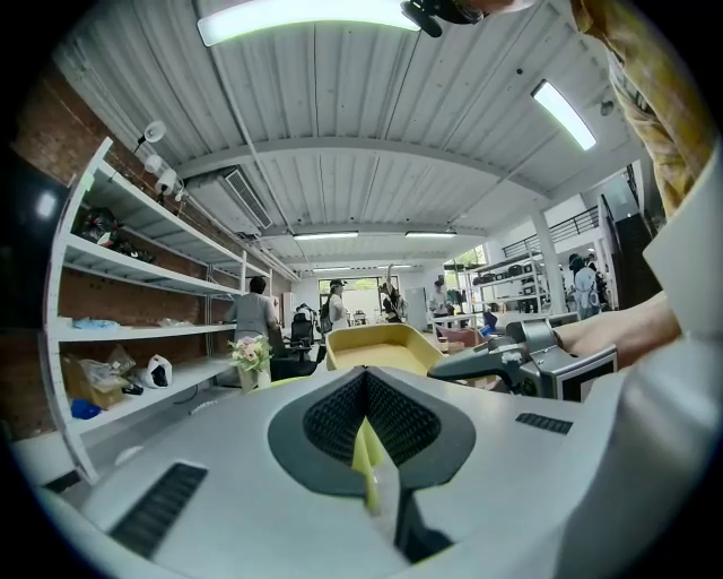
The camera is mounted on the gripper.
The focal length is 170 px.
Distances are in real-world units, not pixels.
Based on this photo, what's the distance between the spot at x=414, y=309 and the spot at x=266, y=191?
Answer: 5.92 m
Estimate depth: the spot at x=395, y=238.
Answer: 4.62 m
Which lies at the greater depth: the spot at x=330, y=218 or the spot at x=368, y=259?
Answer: The spot at x=368, y=259
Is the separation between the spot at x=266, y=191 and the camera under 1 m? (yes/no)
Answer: No
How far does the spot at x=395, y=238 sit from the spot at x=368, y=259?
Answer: 1.29 m
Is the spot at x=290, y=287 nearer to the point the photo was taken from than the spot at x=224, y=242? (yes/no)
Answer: No
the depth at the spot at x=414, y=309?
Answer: 6.46 m
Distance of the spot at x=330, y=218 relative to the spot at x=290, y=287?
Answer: 3.57 m
